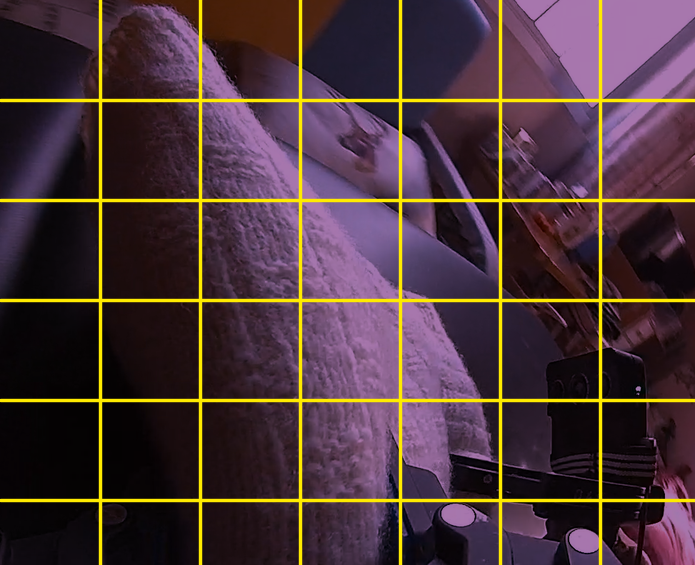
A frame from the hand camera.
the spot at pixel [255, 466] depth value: 80mm
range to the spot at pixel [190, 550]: 76mm
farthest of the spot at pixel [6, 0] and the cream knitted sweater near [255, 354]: The spot at pixel [6, 0]
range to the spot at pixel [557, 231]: 1537mm
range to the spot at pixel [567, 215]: 1474mm
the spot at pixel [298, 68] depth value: 851mm
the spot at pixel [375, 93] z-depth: 1024mm
